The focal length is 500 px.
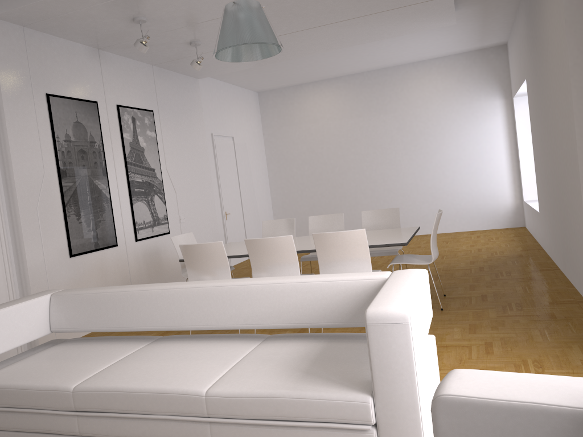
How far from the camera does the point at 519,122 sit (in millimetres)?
9408

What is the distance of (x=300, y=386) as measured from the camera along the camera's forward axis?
2.14 meters

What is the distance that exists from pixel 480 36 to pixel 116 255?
6933 millimetres

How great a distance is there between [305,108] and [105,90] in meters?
5.44

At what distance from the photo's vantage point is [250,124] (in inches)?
426

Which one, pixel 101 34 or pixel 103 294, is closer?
pixel 103 294

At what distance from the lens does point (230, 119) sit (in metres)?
9.90

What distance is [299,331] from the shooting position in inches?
186

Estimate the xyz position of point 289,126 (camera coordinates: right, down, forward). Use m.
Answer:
(-0.04, -1.81, 11.17)

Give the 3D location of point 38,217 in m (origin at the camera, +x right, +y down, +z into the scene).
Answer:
(-2.57, 0.09, 5.15)

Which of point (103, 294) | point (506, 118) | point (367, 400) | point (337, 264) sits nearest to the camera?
point (367, 400)

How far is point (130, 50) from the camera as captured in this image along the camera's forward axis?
21.2 ft

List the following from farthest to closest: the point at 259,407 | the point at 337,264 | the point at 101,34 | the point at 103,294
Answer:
the point at 101,34, the point at 337,264, the point at 103,294, the point at 259,407

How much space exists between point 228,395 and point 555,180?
478cm

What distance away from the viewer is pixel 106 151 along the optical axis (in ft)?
20.3

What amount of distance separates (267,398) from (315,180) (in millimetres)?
9075

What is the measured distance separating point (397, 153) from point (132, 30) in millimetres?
6238

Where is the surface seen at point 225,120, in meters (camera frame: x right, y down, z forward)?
(-1.27, -1.69, 9.71)

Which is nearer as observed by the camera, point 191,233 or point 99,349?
point 99,349

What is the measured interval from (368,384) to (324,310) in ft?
2.06

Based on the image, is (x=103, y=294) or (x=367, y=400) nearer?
(x=367, y=400)

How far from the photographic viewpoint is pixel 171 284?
121 inches

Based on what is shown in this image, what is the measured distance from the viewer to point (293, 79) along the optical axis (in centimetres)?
1044
